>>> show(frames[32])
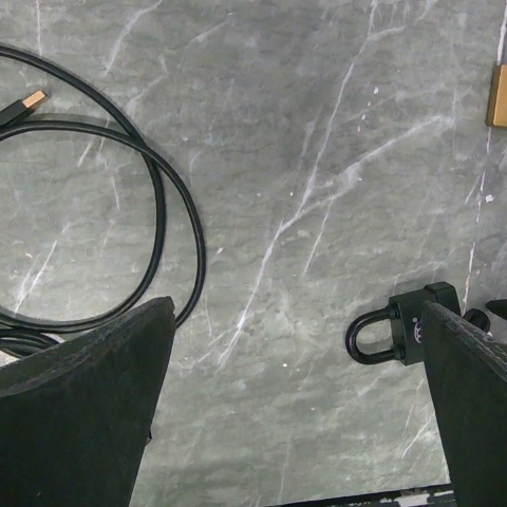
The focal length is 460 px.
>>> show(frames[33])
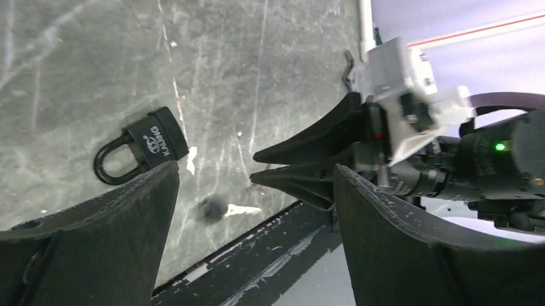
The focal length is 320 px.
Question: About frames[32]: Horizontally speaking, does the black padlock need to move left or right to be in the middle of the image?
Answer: Left

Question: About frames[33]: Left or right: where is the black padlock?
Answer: Left

